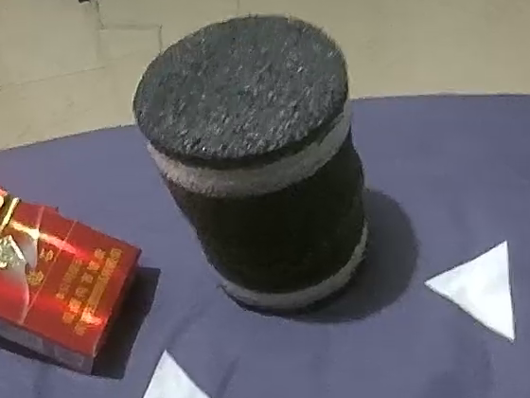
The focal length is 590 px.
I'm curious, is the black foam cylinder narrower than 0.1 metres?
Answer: Yep
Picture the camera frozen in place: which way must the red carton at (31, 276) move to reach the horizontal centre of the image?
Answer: right
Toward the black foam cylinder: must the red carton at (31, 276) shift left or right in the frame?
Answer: right
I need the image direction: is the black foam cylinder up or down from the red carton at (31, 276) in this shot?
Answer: up
